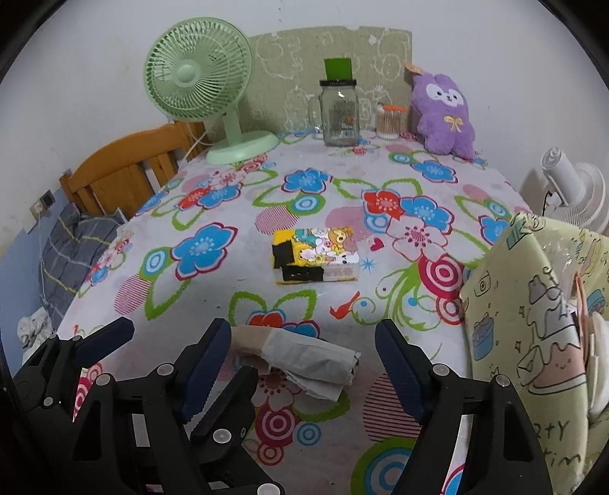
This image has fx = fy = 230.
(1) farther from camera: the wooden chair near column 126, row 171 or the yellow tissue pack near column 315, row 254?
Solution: The wooden chair.
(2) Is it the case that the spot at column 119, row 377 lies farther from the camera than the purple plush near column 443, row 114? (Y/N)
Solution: N.
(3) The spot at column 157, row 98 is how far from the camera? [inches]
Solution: 12.0in.
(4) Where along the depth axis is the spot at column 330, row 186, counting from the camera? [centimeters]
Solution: 31.2cm.
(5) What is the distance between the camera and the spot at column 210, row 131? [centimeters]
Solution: 55.6cm.
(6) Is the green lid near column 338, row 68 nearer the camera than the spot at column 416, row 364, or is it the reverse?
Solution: The spot at column 416, row 364.
